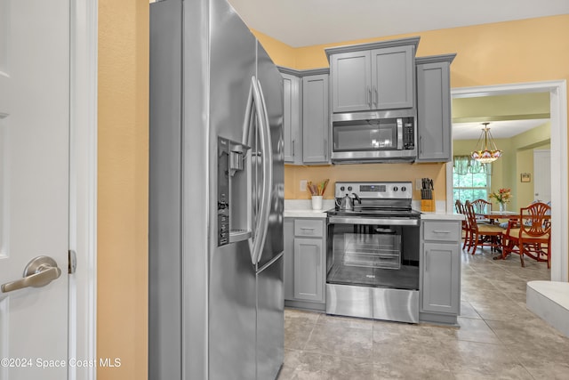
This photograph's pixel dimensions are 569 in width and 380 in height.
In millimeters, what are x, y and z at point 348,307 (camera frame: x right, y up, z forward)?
(602, -1096, 2789)

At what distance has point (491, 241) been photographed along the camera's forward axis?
5902mm

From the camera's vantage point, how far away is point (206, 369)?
1061mm

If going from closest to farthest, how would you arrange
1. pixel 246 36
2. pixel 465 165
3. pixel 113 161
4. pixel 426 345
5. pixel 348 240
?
pixel 113 161 → pixel 246 36 → pixel 426 345 → pixel 348 240 → pixel 465 165

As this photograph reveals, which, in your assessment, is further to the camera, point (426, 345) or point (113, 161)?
point (426, 345)

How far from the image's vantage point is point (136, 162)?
104 centimetres

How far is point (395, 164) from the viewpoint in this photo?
3309mm

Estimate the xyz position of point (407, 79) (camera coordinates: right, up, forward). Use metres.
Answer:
(1.16, 1.03, 2.80)

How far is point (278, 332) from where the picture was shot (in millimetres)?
1833

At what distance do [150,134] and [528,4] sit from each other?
3.70m

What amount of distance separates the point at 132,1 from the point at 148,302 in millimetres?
1068

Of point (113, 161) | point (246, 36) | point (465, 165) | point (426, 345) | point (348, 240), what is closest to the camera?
point (113, 161)

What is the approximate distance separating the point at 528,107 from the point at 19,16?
623 centimetres

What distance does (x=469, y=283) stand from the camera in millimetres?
3852

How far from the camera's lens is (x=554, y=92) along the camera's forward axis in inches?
123

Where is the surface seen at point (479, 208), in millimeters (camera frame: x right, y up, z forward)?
(4888, -468, 7484)

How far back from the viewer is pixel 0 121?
0.70 m

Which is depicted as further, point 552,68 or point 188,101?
point 552,68

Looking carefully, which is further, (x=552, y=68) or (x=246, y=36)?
(x=552, y=68)

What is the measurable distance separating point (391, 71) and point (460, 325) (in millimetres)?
2387

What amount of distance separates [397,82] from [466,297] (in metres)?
2.48

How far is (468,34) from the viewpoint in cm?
322

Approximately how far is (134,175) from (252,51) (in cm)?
80
